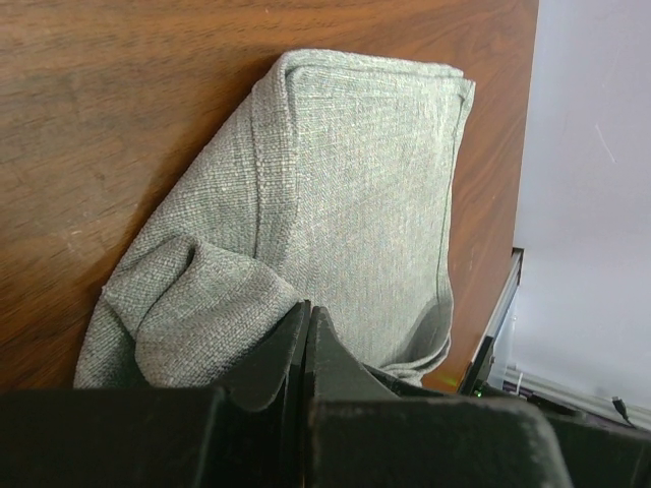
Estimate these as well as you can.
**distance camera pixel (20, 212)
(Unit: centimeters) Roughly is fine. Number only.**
8

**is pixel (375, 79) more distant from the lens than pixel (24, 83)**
yes

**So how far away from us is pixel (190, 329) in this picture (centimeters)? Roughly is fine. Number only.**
10

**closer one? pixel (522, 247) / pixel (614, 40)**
pixel (614, 40)

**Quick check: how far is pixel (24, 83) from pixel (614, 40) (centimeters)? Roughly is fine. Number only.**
61

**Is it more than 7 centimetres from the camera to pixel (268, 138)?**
yes

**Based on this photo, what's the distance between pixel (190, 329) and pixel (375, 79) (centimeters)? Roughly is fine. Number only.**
13

